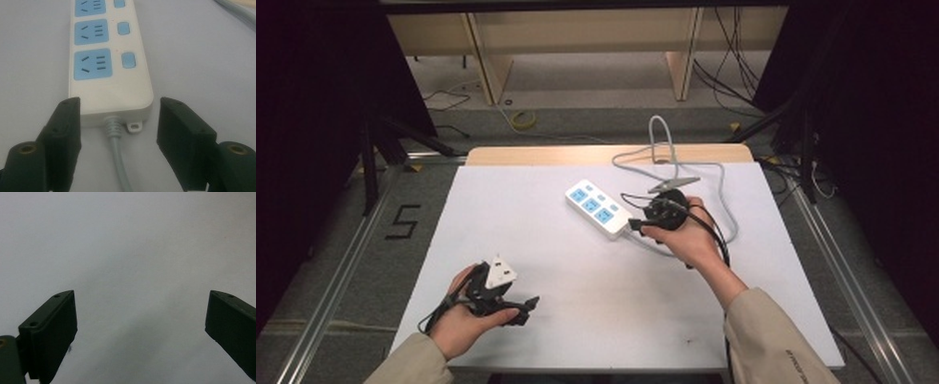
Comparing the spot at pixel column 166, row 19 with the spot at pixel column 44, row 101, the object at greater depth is the spot at pixel column 166, row 19.
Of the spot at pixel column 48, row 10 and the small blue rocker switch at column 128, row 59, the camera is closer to the small blue rocker switch at column 128, row 59.
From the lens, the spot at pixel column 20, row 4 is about 11 inches away.
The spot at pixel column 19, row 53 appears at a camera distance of 9 inches.
